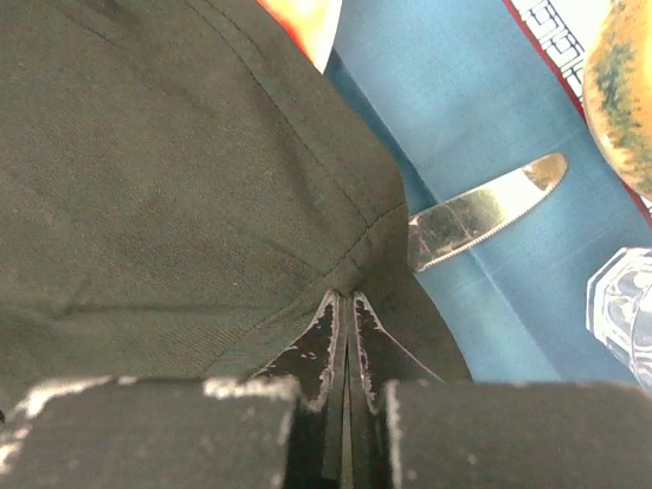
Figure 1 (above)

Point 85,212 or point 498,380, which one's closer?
Point 85,212.
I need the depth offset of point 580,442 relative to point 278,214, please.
-12.7cm, approximately.
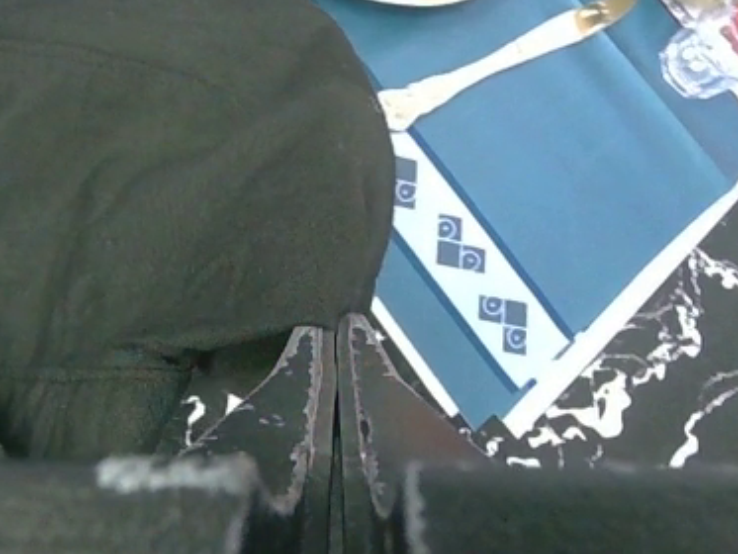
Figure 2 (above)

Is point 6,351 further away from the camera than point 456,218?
nope
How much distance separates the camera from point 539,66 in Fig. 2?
I'd say 49.5cm.
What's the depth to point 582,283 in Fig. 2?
It's about 47.5cm away.
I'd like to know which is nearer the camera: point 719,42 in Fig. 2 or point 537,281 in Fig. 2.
point 537,281 in Fig. 2
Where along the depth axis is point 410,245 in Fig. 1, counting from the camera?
17.7cm or so.
